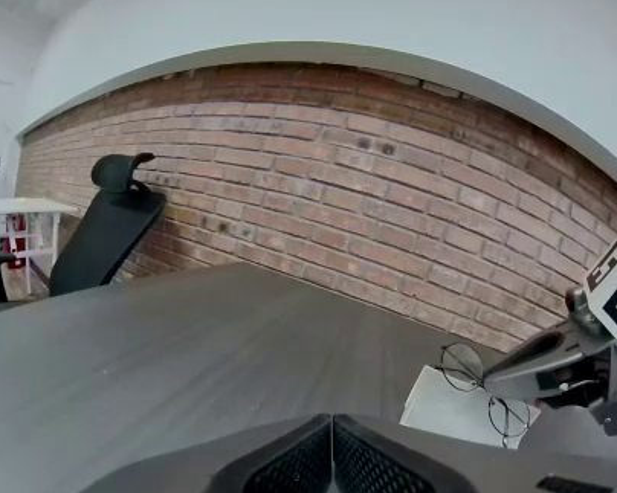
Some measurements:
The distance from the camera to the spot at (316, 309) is 0.501 m.
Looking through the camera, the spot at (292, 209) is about 0.730 m away.
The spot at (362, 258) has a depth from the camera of 0.662 m.
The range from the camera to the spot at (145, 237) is 0.946 m.
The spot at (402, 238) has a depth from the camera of 0.628 m.
